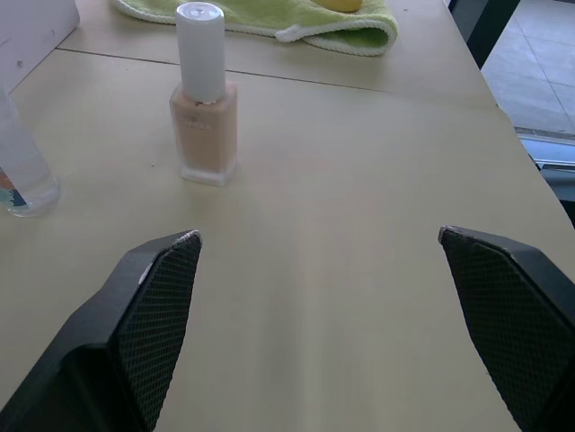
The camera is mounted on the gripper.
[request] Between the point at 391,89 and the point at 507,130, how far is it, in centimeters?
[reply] 11.2
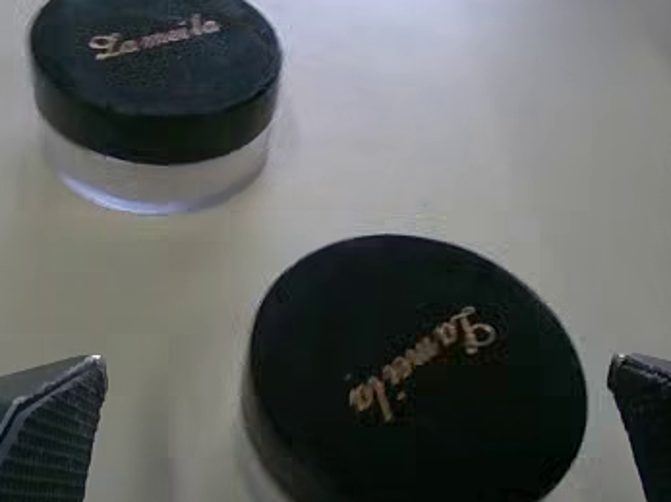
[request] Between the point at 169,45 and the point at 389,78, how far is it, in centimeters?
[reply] 6.9
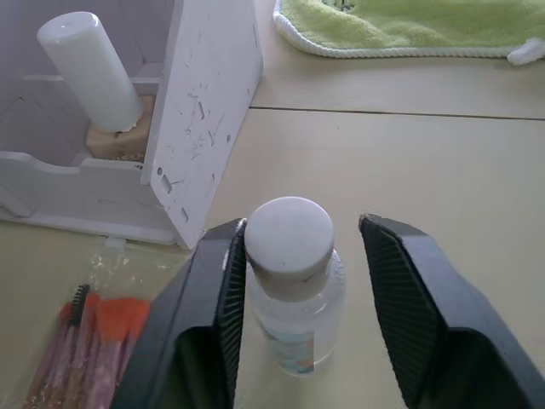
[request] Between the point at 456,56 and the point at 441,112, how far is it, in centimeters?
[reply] 7.2
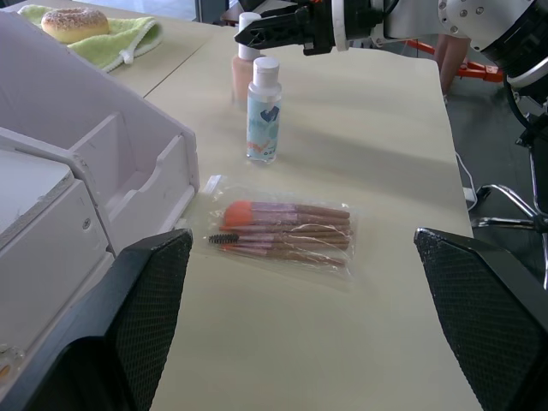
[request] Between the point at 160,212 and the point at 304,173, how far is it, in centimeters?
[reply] 15.0
